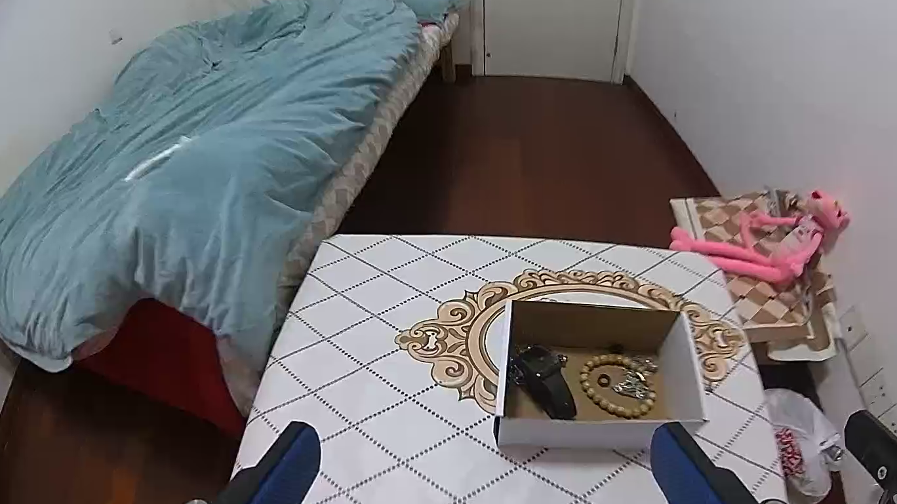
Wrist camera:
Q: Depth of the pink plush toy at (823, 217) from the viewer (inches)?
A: Its depth is about 26.2 inches.
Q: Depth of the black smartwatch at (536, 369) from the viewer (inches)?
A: Its depth is about 14.0 inches.
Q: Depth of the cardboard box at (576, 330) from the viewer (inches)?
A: Its depth is about 15.9 inches.
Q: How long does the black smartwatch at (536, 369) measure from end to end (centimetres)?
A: Around 7.2 centimetres, longest side.
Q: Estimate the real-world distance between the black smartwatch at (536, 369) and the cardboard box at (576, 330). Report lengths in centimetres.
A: Around 7.4 centimetres, point to point.
